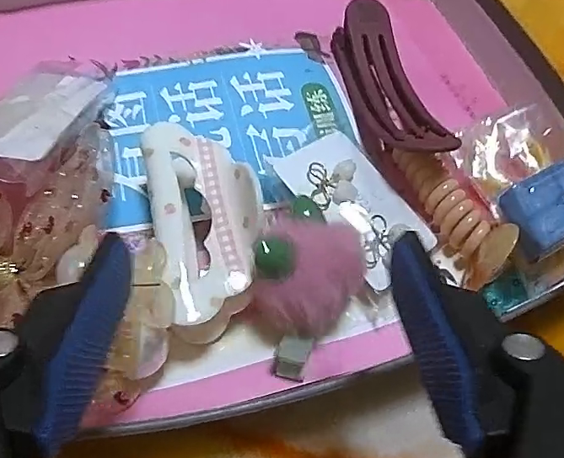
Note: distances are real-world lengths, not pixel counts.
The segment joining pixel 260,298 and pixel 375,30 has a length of 15 centimeters.
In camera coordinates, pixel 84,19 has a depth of 24 centimeters.
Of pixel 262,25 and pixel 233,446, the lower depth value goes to pixel 233,446.
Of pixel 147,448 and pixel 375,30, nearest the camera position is pixel 147,448.
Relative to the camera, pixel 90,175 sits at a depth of 17 centimeters.
